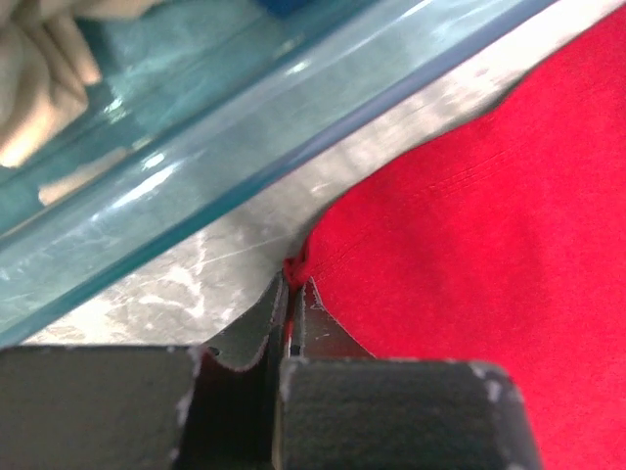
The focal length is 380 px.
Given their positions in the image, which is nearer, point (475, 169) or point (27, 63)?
point (27, 63)

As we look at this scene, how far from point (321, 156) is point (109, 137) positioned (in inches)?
2.86

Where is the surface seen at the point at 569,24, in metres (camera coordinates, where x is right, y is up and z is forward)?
(0.097, 0.080, 0.142)

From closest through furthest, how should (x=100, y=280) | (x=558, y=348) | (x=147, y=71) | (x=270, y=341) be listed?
(x=270, y=341) < (x=147, y=71) < (x=100, y=280) < (x=558, y=348)

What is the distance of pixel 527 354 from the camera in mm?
209

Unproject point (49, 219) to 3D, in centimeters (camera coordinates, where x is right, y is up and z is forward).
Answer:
(-8.9, 0.6, 12.9)

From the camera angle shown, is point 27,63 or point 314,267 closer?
point 27,63

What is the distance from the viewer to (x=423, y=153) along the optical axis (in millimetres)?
149

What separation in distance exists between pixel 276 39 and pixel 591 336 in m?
0.226

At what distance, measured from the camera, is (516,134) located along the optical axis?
0.153m

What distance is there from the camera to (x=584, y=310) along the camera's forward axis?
0.204 meters

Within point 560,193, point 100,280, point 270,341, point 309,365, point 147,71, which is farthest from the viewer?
point 560,193

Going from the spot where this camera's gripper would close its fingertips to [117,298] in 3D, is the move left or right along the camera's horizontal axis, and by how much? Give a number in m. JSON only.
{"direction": "left", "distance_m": 0.069}

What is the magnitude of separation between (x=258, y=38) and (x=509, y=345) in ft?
0.621

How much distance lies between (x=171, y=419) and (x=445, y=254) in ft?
0.506

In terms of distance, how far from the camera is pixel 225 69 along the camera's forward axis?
0.409 feet

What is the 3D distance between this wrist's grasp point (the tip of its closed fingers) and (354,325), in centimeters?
4.2

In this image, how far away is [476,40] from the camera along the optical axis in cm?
13.8

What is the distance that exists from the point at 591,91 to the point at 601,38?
0.062 ft

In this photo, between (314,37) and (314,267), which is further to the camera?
(314,267)

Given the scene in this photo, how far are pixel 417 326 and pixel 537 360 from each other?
0.089 metres

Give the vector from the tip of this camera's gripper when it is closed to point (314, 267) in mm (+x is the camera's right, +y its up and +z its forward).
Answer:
(7, 5, 8)

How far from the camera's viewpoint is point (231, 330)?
9.0 centimetres

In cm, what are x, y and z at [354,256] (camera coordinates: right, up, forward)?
(1.8, -0.8, 16.1)

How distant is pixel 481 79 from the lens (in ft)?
0.471

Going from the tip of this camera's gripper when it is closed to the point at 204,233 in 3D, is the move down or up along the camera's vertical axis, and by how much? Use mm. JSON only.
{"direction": "up", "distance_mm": 19}

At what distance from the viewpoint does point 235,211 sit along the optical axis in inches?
5.67
